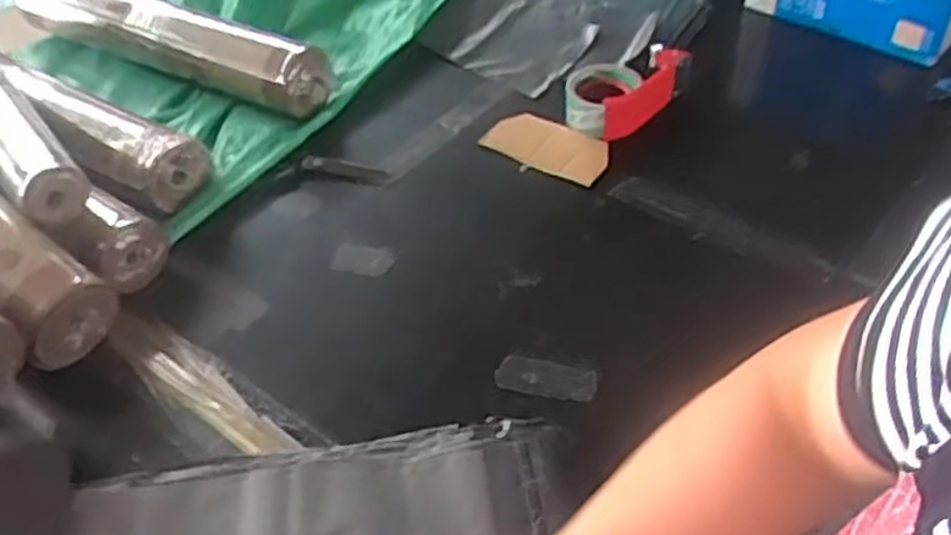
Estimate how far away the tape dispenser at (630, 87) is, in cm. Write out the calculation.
Opposite edges: (565, 96), (691, 57)
Actual span: about 16.5 cm
Apparent span = sqrt((691 - 565)^2 + (96 - 57)^2) = 132 px
Focal length: about 870 px
Distance = focal length * actual span / apparent span = 870 * 16.5 / 132 = 108.8 cm
